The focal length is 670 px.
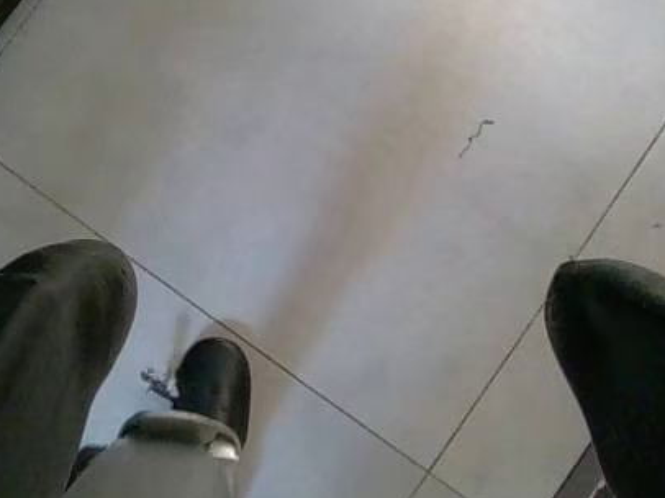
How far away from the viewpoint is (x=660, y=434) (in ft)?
0.260

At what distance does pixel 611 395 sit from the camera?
0.295ft

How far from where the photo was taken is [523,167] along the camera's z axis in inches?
25.74

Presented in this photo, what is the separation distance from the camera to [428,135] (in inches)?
25.51

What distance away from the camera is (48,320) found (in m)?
0.072

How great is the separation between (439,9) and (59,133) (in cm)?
38.7

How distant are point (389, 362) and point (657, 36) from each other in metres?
0.410

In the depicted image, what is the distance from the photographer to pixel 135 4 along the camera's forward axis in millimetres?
623

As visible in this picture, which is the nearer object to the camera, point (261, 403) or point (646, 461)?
point (646, 461)

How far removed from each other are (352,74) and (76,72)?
10.58 inches

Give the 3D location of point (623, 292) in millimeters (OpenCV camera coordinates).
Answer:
(36, 5, 87)

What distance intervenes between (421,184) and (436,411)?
0.218 m

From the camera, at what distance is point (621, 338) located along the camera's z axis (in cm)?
8.6

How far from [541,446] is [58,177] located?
0.530 metres

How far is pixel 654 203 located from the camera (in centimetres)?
66.4

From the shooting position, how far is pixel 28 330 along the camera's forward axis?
6.8cm

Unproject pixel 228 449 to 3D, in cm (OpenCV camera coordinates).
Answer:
(-5.9, 11.2, 37.3)

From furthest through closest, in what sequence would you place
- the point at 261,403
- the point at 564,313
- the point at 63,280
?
the point at 261,403 → the point at 564,313 → the point at 63,280

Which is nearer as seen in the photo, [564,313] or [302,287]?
[564,313]

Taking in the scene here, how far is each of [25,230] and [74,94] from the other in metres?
0.139

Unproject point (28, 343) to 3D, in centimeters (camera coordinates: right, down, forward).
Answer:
(-3.1, 1.0, 6.7)

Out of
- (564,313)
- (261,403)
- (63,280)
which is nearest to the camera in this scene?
(63,280)

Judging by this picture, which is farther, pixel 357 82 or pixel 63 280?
pixel 357 82
